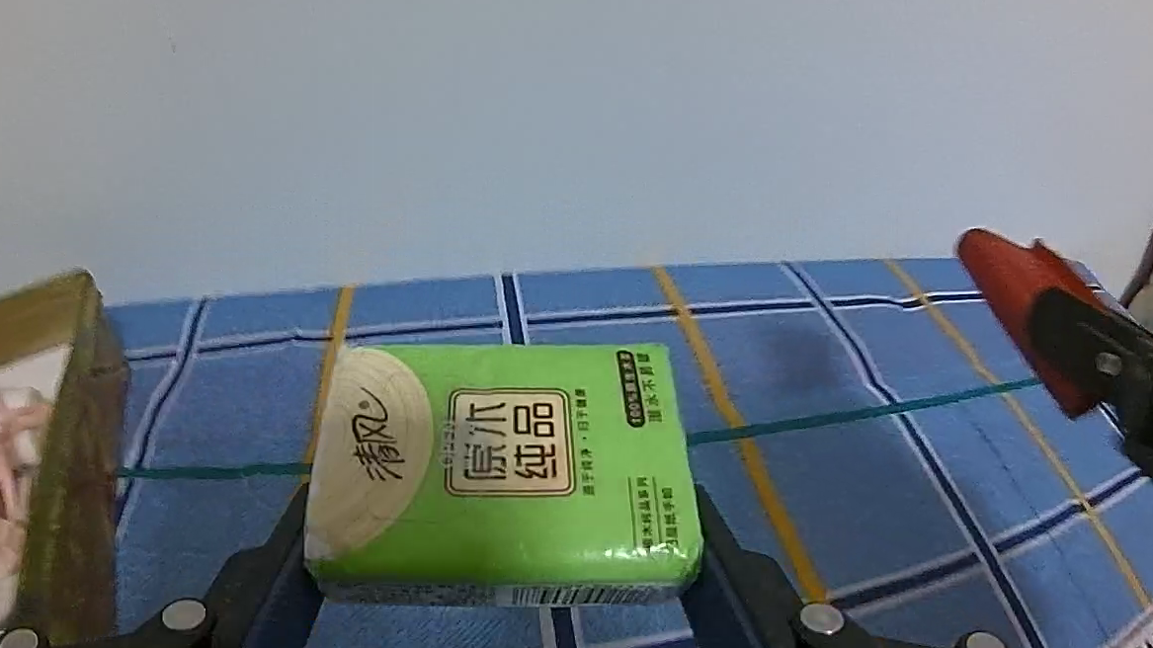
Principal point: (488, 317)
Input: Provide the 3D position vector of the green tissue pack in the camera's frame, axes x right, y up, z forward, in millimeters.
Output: (1, -21, 94)
